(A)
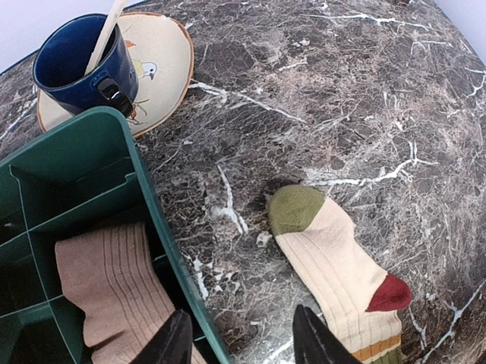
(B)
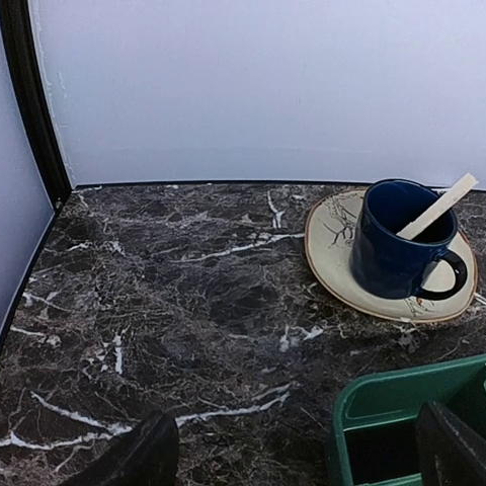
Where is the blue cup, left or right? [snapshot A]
left
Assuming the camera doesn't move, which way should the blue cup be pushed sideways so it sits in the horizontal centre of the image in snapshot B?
left
